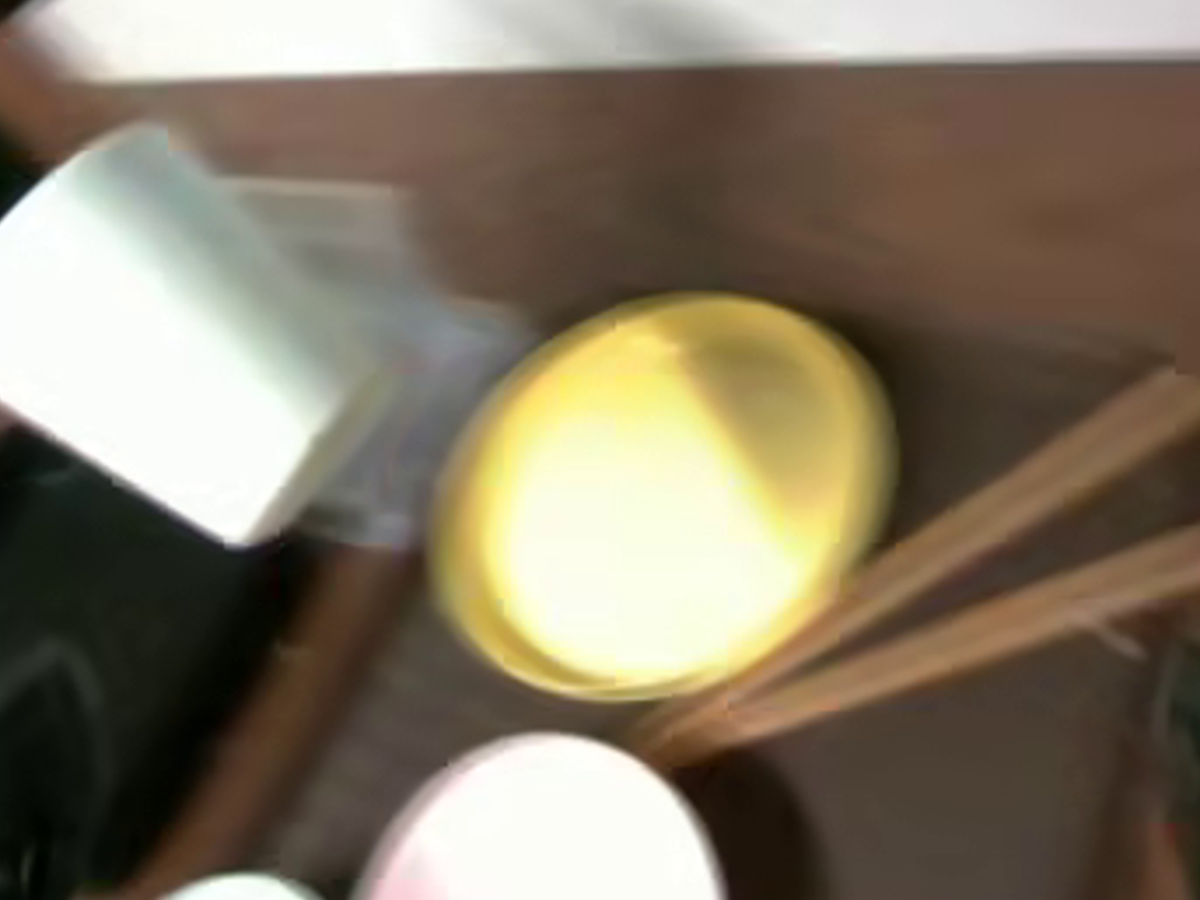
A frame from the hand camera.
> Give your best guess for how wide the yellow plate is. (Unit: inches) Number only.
7
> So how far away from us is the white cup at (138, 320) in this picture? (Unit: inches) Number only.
10
